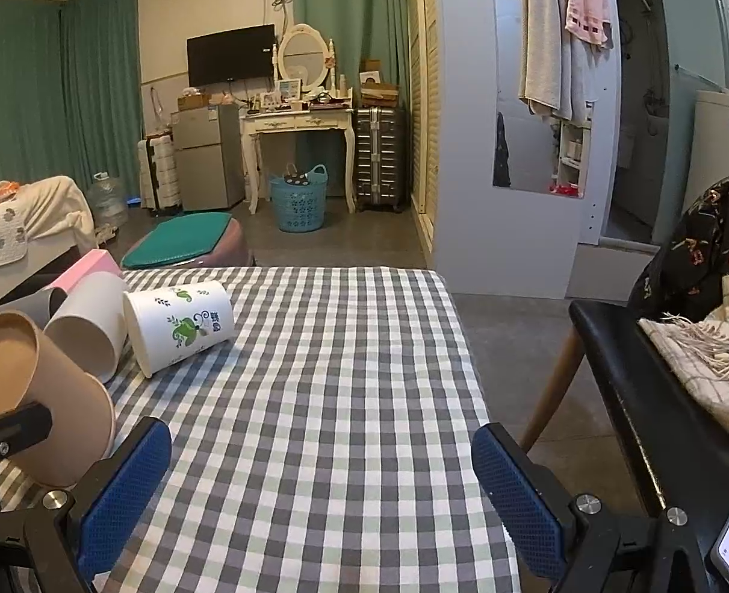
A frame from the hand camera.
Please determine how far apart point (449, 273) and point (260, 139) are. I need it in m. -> About 1.86 metres apart.
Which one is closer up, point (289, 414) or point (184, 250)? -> Point (289, 414), by the look of it.
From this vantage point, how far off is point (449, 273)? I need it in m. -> Point (449, 273) sits about 1.44 metres away.
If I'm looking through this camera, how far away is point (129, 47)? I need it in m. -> Approximately 2.28 metres.
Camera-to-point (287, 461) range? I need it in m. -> Depth: 0.20 metres.
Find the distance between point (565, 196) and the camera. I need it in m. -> It's roughly 1.25 metres from the lens.
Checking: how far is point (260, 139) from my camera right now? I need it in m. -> Roughly 2.50 metres.
